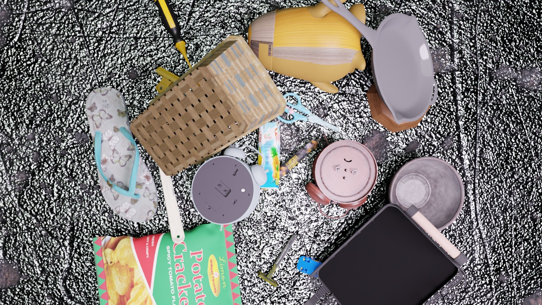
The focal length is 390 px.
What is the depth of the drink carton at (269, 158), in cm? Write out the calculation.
Opposite edges: (269, 122), (269, 188)
Real size across the view ≈ 12.6 cm
Size in the image = 188 − 122 = 66 px
Depth = focal length × real size ÷ size in the image = 390 × 12.6 ÷ 66 = 74.5 cm
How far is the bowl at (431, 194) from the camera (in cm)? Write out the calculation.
Opposite edges: (396, 171), (461, 208)
Real size across the view ≈ 14.6 cm
Size in the image = √((461 − 396)² + (208 − 171)²) = 75 px
Depth = focal length × real size ÷ size in the image = 390 × 14.6 ÷ 75 = 75.9 cm
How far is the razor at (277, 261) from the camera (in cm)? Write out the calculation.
Opposite edges: (293, 234), (273, 286)
Real size across the view ≈ 11.0 cm
Size in the image = √((293 − 273)² + (286 − 234)²) = 56 px
Depth = focal length × real size ÷ size in the image = 390 × 11.0 ÷ 56 = 76.6 cm
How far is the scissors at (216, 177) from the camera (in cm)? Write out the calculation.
Opposite edges: (229, 146), (229, 217)
Real size across the view ≈ 14.0 cm
Size in the image = 217 − 146 = 71 px
Depth = focal length × real size ÷ size in the image = 390 × 14.0 ÷ 71 = 76.9 cm
